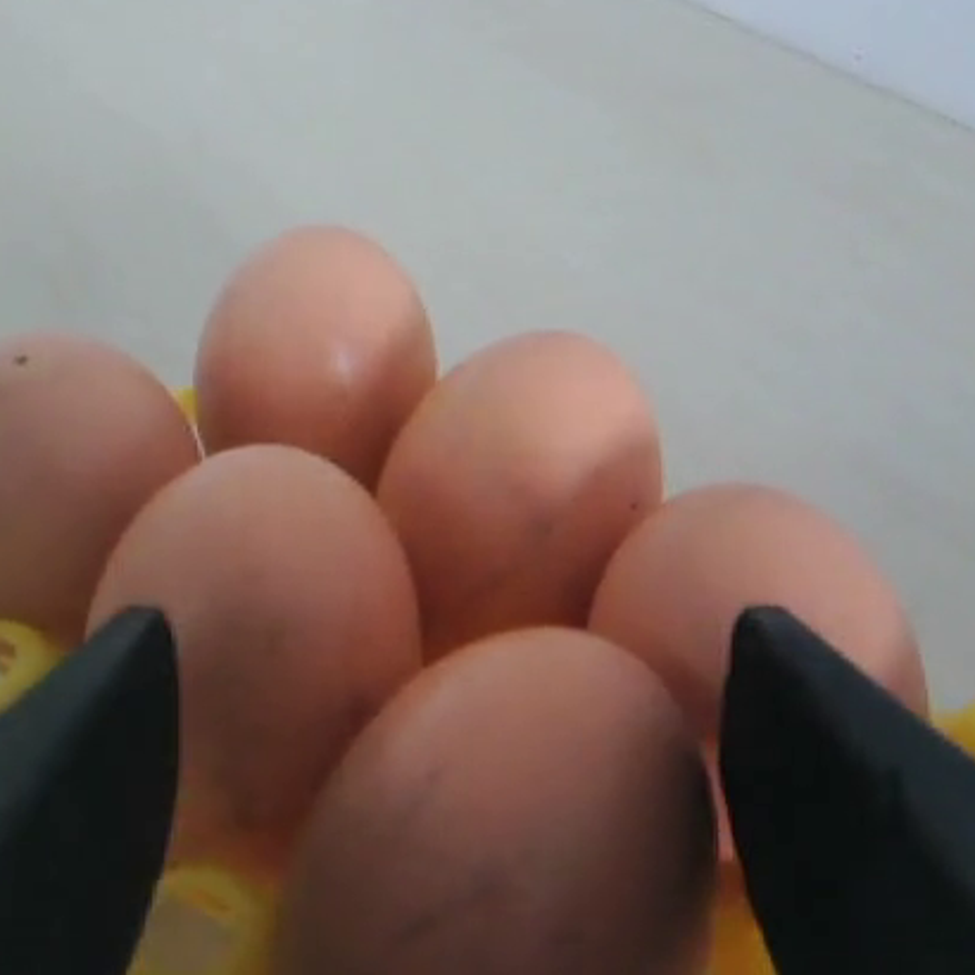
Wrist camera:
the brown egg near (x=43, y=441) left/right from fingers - left: 5.7 cm
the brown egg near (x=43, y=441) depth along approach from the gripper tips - 4.8 cm
